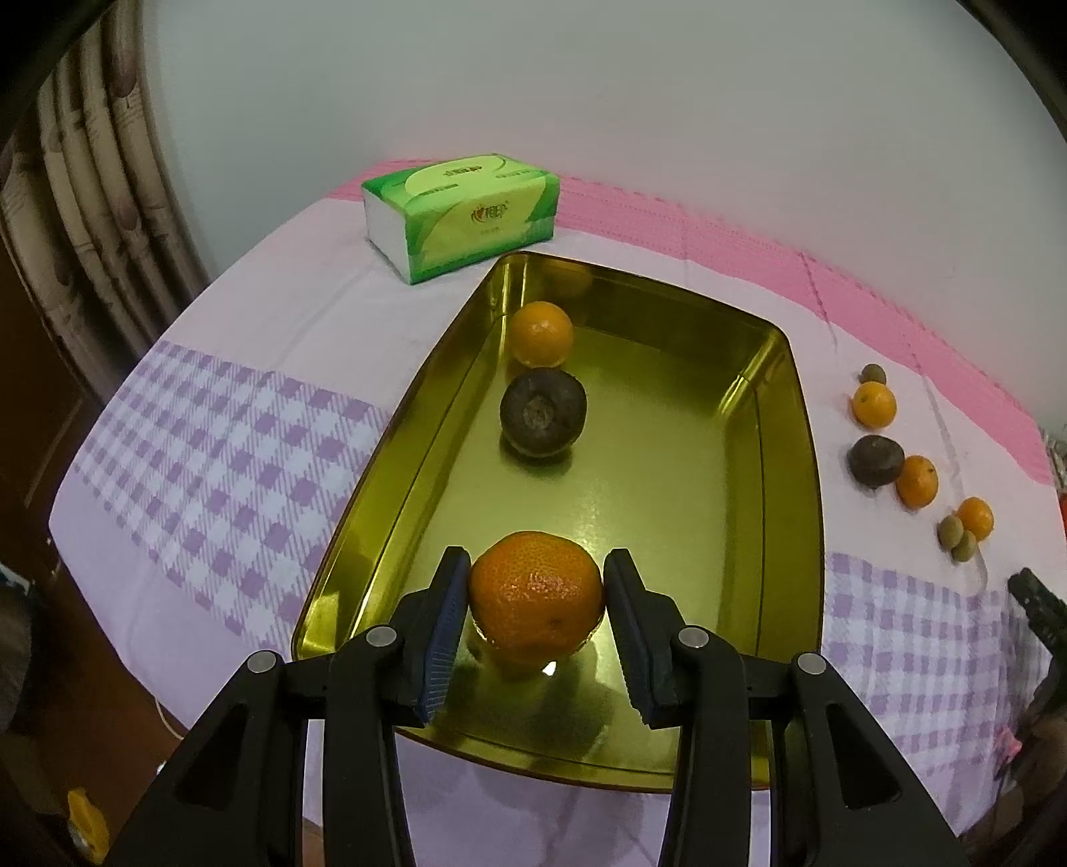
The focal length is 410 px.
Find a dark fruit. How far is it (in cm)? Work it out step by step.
Location: (542, 405)
Endpoints: (543, 367), (543, 457)
Size in the image = 457 - 367 = 90 px
Real size: about 4.2 cm
Distance from the camera = focal length * real size / size in the image = 410 * 4.2 / 90 = 19.1 cm
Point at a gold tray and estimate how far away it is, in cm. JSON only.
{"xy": [691, 467], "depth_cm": 20.5}
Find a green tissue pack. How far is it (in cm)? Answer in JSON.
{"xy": [439, 218], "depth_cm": 24.0}
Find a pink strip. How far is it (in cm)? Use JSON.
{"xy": [653, 224], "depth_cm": 36.1}
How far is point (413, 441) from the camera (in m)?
0.169
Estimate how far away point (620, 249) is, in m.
0.323
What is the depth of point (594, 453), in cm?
20.5
